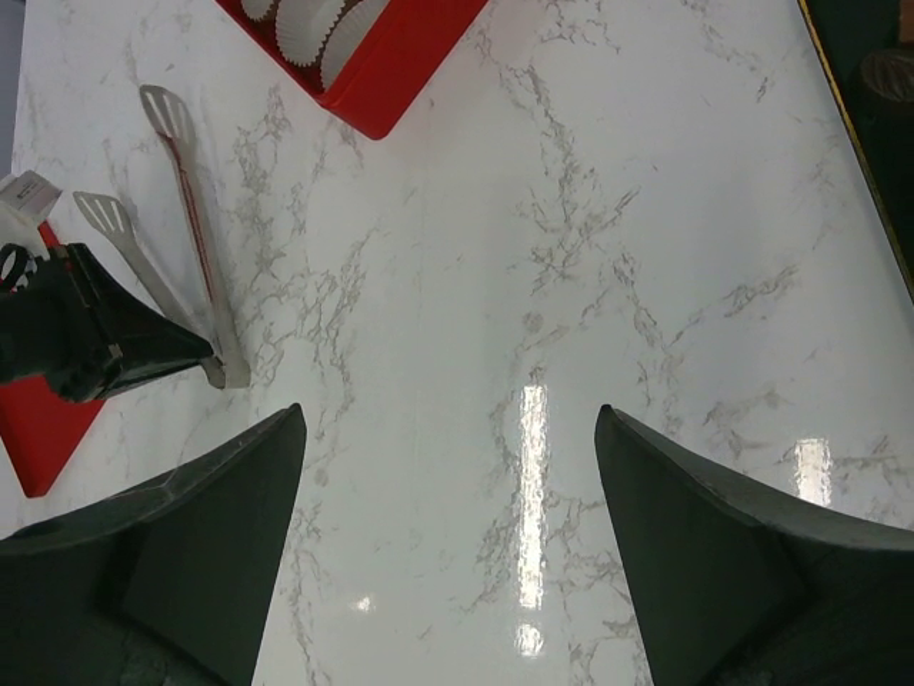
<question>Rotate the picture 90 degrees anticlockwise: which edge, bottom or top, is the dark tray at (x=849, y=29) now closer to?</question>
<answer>top</answer>
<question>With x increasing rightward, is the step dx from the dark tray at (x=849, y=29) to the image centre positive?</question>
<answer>no</answer>
